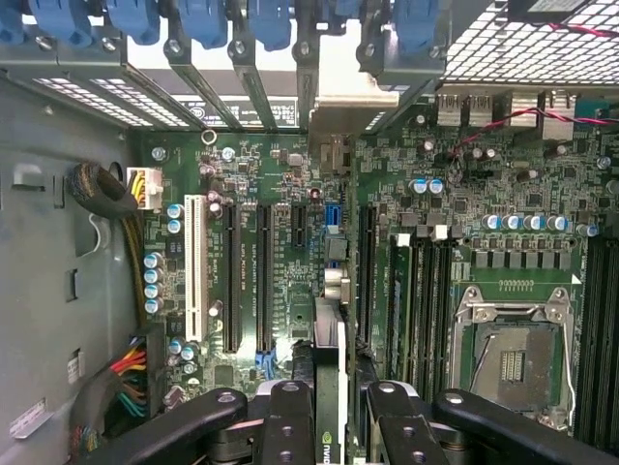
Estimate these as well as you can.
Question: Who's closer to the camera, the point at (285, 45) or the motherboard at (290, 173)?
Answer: The point at (285, 45)

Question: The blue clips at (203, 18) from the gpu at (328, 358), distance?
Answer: 11.1 cm

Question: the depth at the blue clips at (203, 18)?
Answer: 10.5 cm

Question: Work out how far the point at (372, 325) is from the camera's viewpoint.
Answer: 23.6 cm

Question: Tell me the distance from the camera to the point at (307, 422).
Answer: 8.6 cm

